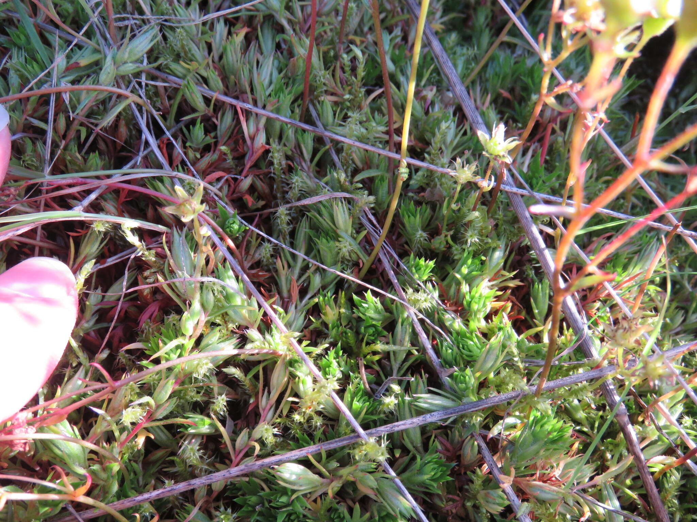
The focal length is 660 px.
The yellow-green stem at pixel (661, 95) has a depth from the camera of 6.9 cm.
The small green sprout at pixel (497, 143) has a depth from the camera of 11.3 cm.
